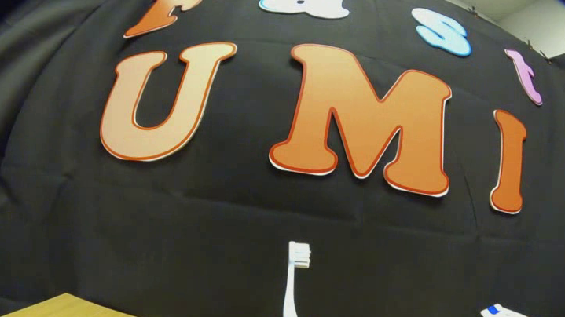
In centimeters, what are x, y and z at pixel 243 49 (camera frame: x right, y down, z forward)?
(-8.8, -29.3, 52.6)

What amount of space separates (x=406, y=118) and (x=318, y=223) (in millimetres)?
312

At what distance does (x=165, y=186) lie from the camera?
1.496 feet

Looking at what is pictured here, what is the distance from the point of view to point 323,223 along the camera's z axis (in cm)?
44.5

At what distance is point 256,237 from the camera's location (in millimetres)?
441

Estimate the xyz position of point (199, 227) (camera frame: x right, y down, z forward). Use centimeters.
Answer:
(-16.1, 14.3, 44.2)

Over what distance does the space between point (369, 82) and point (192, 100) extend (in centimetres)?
37.5

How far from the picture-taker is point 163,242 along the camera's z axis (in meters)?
0.436

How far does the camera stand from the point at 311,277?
0.427 meters

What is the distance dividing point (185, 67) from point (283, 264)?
1.746 ft

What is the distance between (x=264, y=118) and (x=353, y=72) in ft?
0.761

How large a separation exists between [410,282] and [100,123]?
2.732 ft

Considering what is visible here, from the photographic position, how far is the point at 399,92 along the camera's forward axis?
0.507m

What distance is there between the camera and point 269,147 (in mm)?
469

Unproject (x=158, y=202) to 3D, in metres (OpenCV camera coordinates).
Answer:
(-0.248, 0.087, 0.450)

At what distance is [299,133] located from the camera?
47.0cm

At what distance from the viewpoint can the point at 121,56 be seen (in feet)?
1.768

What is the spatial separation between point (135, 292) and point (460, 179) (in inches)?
31.14
